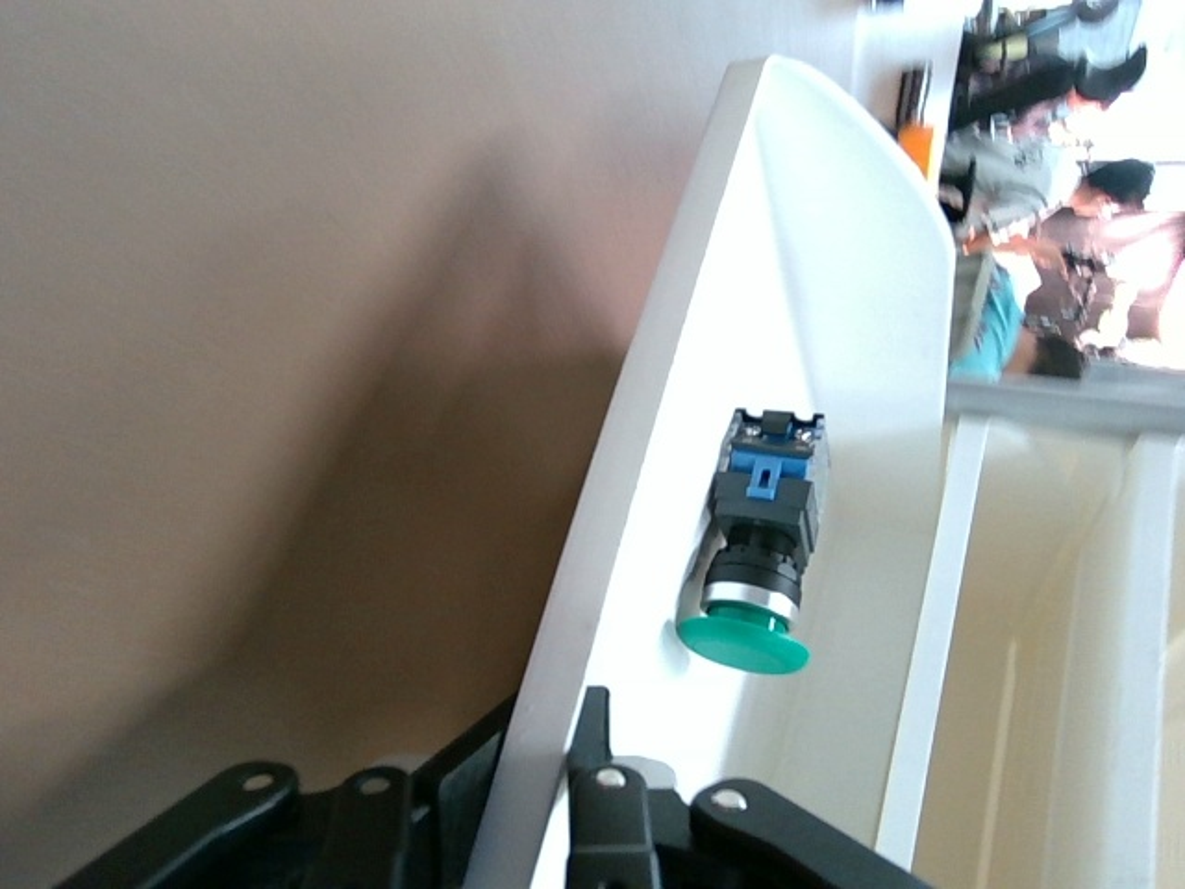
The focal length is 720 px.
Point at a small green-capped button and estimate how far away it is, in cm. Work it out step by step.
Location: (743, 638)
Edge pixels: (683, 622), (808, 653)
Size in the image = sqrt((808 - 683)^2 + (653 - 622)^2) = 129 px
True size ≈ 3.6 cm
Distance = focal length * true size / size in the image = 720 * 3.6 / 129 = 20.1 cm
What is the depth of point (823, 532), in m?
0.327
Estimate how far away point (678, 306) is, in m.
0.162
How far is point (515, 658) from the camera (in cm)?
30.0
